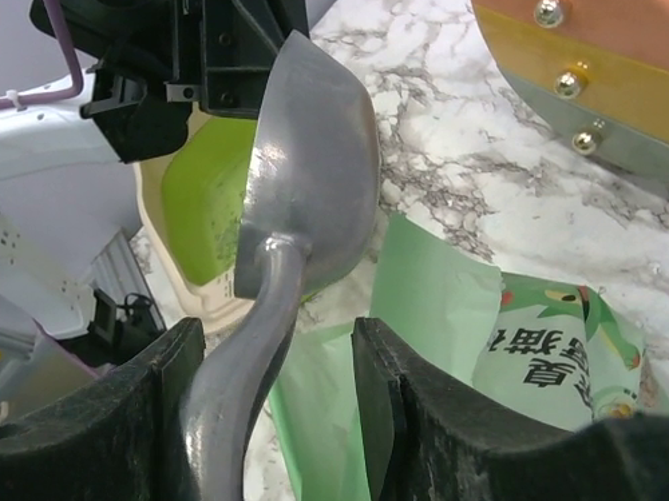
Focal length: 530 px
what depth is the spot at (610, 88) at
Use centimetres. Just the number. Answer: 39.6
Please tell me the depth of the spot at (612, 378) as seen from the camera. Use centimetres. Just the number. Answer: 33.7
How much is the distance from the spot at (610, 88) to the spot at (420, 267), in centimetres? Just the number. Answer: 21.6
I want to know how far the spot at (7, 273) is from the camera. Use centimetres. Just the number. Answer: 53.7
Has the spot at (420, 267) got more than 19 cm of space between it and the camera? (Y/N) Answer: Y
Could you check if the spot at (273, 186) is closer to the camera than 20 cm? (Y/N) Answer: Y
